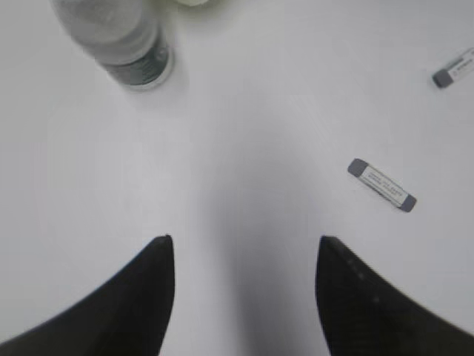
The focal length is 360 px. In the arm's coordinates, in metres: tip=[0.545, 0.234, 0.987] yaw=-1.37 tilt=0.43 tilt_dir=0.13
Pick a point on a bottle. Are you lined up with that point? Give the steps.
Bottle: pixel (122, 38)
Going straight down, the gripper lands at: (232, 215)
Offset right in the picture ≈ -0.072 m
Offset up in the picture ≈ 0.118 m
Picture right, in the arm's axes = (cos(yaw), sin(yaw)) = (cos(-1.37), sin(-1.37)) = (0.199, -0.980)
Picture up, in the arm's axes = (-sin(yaw), cos(yaw)) = (0.980, 0.199)
Move = offset right × picture right + offset up × picture up = -0.072 × (0.199, -0.980) + 0.118 × (0.980, 0.199) = (0.101, 0.094) m
Goal = tip + move = (0.545, 0.234) + (0.101, 0.094) = (0.646, 0.328) m
Distance to move = √(0.101² + 0.094²) = 0.138 m
Lined up (within 0.02 m)? 0.138 ≥ 0.02, so no
